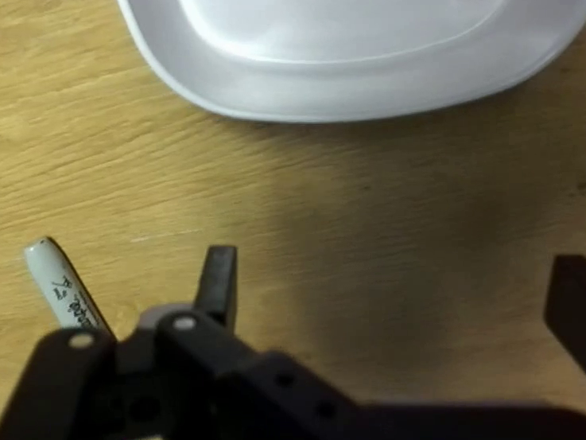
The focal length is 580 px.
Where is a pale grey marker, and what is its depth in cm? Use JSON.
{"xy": [53, 273], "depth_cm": 31.8}
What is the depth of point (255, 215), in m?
0.311
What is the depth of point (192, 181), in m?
0.304
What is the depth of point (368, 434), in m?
0.078
